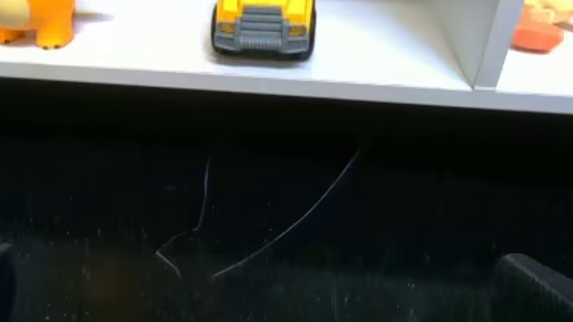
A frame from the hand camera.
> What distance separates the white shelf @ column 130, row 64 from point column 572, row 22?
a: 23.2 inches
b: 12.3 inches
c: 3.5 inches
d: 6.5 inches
b
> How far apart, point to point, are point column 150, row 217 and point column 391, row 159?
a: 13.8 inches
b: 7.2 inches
b
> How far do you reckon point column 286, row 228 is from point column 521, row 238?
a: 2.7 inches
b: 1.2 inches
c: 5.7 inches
c
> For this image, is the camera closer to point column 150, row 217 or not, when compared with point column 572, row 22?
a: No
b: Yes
b
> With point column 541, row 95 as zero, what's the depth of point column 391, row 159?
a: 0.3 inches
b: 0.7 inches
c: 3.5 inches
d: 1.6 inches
c
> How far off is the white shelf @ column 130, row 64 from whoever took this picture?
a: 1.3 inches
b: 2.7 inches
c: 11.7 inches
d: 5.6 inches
c
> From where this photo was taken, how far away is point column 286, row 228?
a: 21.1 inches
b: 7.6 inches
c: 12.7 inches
c
